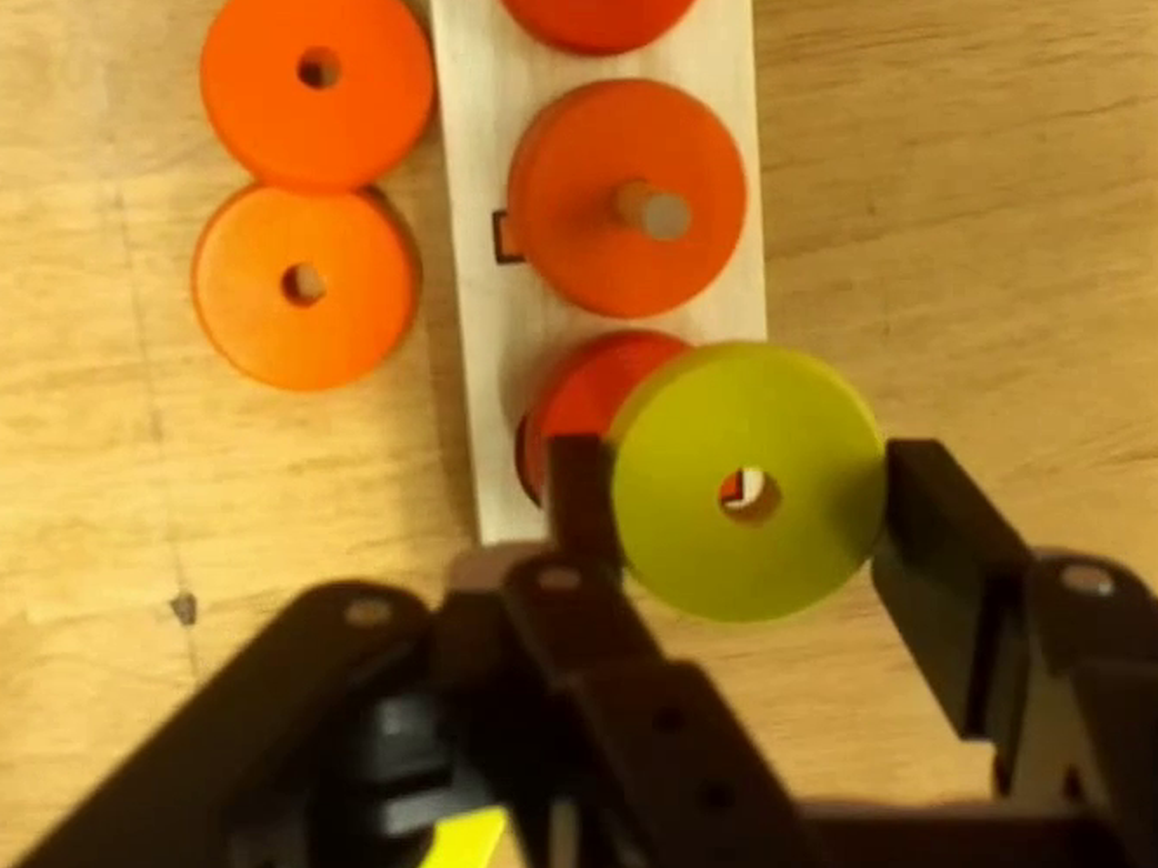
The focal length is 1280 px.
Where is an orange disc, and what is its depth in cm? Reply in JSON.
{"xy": [315, 47], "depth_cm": 20.4}
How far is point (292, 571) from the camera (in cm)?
23.4
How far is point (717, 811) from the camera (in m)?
0.09
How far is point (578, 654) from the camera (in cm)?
11.1
